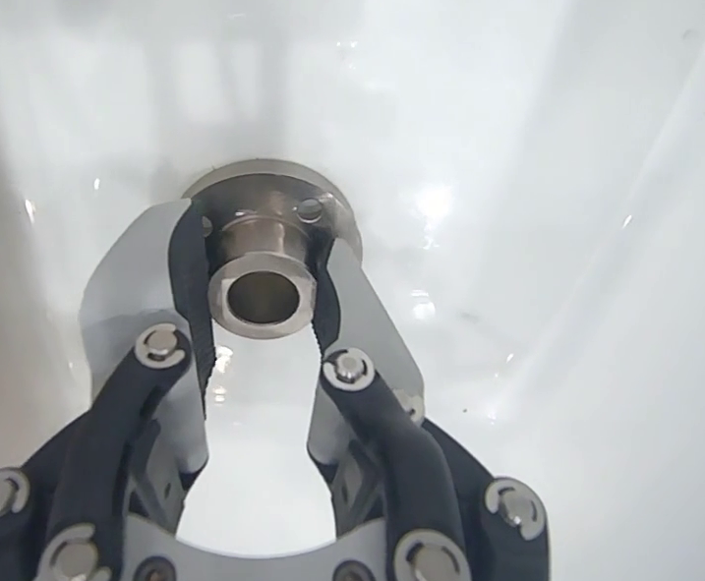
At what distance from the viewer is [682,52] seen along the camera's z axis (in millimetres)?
120

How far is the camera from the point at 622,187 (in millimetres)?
142

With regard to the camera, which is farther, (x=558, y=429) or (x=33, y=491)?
(x=558, y=429)

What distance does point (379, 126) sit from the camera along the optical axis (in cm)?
11.7

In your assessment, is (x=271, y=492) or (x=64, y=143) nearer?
(x=64, y=143)

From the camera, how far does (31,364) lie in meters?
0.14

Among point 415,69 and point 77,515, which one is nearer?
point 77,515

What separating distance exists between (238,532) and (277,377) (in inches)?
5.12

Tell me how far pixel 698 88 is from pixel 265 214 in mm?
112

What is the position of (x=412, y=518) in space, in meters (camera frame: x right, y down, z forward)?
(0.008, 0.032, 0.071)

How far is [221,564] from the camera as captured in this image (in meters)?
0.06

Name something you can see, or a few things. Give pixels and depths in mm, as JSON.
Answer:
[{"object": "flanged metal bushing", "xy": [262, 301], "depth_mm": 127}]

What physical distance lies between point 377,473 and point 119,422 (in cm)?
4.3

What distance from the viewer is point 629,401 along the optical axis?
17.9 centimetres

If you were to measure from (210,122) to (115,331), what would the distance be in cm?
5.5

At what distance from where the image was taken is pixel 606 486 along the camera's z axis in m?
0.18

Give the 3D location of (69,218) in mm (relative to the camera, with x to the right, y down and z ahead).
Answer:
(-77, -19, 116)

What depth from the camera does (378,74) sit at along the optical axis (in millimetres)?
108
